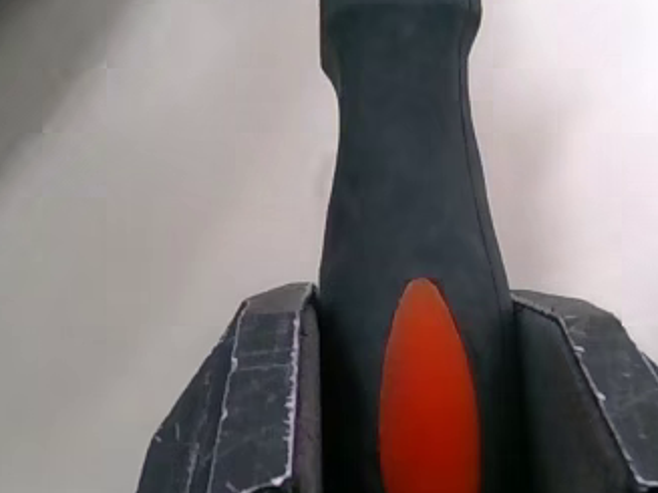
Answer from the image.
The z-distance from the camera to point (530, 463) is 3.1 inches.
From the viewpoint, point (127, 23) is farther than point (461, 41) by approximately 1.7 inches.
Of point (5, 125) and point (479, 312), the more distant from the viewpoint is point (5, 125).
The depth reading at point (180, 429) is 2.6 inches.
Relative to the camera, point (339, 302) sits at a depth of 3.3 inches.
